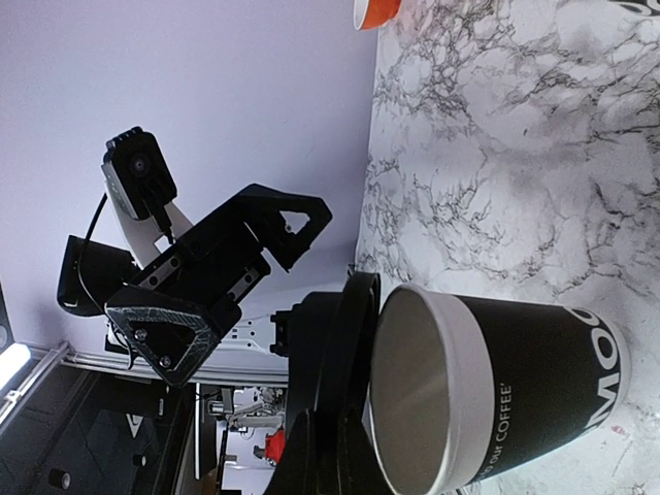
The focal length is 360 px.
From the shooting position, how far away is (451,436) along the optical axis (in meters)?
0.09

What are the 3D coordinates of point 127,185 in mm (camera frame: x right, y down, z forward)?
(-116, -35, 189)

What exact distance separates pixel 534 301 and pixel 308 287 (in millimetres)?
594

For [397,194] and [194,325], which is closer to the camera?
[194,325]

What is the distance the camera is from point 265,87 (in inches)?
25.13

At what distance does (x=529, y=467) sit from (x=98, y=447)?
5.27m

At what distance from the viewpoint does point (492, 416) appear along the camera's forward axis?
3.61 inches

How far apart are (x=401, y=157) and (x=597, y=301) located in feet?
1.16

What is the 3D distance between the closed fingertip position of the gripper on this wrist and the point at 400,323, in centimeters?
6.6

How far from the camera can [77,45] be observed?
555mm

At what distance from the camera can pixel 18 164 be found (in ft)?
1.98

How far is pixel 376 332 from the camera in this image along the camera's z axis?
0.16 m

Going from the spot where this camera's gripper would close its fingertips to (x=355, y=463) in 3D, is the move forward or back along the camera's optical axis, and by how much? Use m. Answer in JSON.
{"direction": "back", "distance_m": 0.028}

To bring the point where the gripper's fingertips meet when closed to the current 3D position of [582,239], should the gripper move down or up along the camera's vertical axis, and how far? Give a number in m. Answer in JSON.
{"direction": "up", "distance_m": 0.054}

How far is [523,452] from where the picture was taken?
97 mm

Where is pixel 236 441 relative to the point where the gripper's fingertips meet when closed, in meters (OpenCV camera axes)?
(-0.916, 2.077, 3.275)

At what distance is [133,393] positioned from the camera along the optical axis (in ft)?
2.85

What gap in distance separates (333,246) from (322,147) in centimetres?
20.6

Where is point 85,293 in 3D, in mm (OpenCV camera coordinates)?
(-182, 38, 231)

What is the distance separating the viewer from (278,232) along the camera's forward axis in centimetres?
24.9

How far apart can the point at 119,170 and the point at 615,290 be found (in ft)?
0.90

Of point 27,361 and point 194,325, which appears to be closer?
point 194,325

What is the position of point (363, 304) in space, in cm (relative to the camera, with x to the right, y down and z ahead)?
(1.3, 1.8, 10.5)

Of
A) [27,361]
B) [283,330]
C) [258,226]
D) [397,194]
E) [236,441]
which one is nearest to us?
[258,226]

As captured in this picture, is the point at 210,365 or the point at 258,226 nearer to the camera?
the point at 258,226

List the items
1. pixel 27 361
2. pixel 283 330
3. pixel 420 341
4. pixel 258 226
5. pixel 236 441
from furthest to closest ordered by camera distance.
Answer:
pixel 236 441 > pixel 27 361 > pixel 283 330 > pixel 258 226 > pixel 420 341

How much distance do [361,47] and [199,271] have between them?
59.5 centimetres
